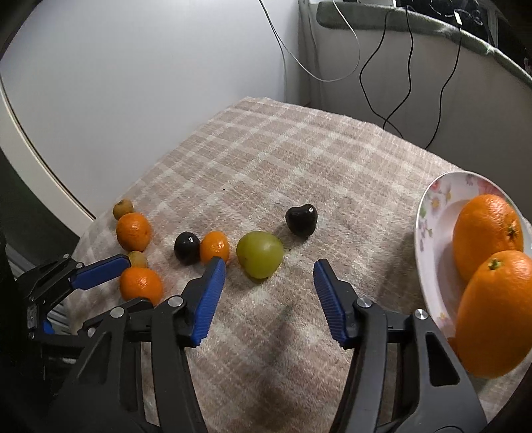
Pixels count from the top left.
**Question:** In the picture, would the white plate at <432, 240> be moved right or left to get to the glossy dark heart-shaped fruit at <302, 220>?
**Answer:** left

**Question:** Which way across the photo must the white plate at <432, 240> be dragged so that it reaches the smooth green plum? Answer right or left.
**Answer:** left

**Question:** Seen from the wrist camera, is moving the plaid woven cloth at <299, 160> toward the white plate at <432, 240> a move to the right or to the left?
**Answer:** right

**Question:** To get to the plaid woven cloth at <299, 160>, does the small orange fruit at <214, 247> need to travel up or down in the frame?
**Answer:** up

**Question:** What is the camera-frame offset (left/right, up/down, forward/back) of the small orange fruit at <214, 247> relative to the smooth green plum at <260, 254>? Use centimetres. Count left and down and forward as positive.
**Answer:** 3.5, -0.1, 1.4

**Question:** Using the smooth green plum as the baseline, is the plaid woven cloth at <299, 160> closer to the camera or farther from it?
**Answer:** farther

